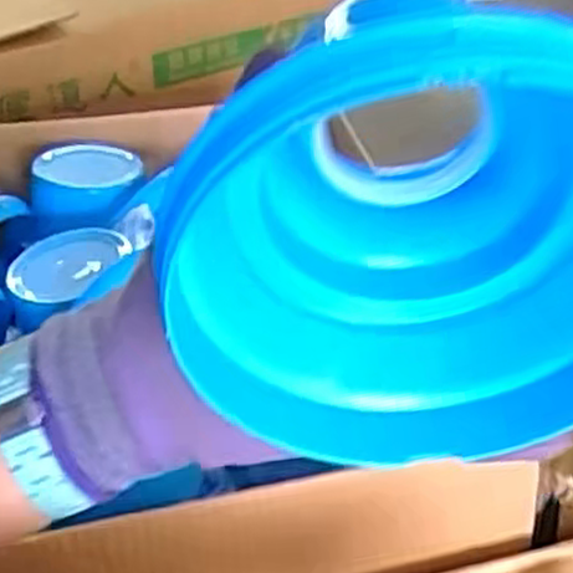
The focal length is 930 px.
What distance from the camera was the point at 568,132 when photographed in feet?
0.896

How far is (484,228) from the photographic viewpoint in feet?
1.045

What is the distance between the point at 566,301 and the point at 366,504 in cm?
27.8

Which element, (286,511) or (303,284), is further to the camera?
(286,511)

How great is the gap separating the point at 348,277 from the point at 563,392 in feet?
0.263

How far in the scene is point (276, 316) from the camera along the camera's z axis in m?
0.300

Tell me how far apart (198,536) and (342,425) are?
26.0 cm

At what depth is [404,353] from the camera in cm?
31.7

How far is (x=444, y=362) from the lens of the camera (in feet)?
1.034

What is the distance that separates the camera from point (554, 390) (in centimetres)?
30.0

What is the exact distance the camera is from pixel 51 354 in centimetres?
32.1

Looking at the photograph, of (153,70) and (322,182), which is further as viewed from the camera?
(153,70)

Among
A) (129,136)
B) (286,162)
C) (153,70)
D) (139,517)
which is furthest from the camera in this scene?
(153,70)

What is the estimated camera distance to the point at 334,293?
315 millimetres

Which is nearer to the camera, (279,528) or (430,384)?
(430,384)

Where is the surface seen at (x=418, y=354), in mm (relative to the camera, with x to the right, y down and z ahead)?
(45, 23, 317)

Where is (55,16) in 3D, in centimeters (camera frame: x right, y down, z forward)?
(-29.1, -34.0, 117.4)

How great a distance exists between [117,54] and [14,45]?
5.09 inches

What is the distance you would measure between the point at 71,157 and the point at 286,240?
0.639 meters

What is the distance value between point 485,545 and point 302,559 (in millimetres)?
118

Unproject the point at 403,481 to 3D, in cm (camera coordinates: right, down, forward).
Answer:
(6.7, 11.2, 53.9)

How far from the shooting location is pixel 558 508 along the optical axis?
636 mm

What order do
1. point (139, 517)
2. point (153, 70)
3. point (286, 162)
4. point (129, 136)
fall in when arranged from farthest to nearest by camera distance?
point (153, 70), point (129, 136), point (139, 517), point (286, 162)
